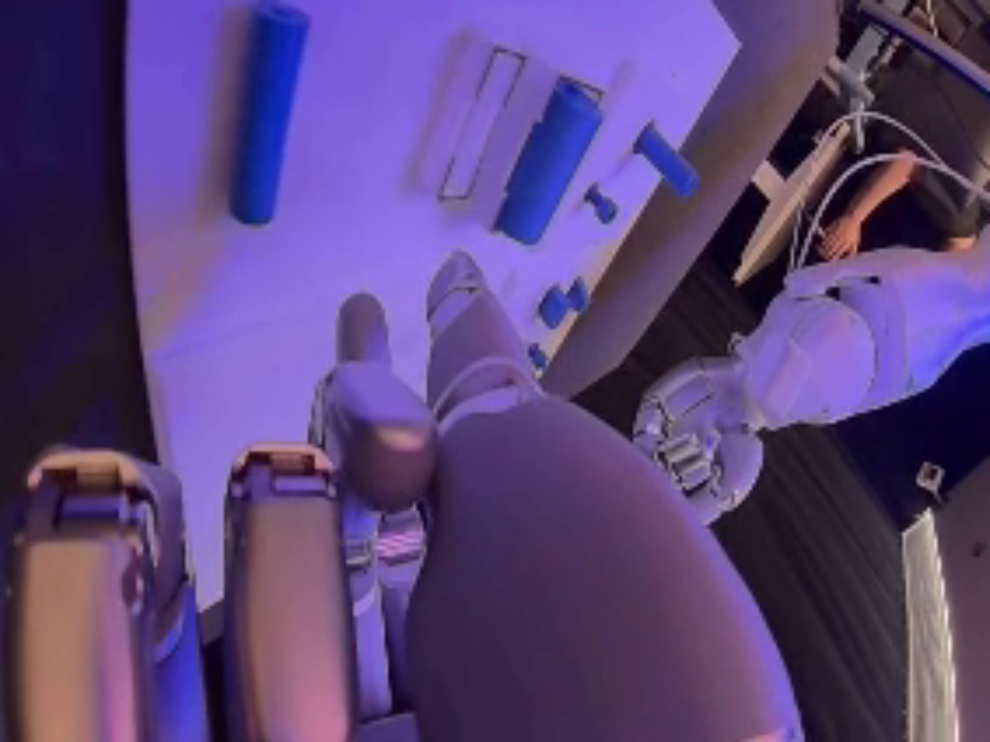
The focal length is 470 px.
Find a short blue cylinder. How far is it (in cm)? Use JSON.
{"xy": [274, 29], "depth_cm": 8.8}
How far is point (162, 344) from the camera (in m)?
0.140
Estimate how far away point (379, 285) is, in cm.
20.6
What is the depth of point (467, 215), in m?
0.213
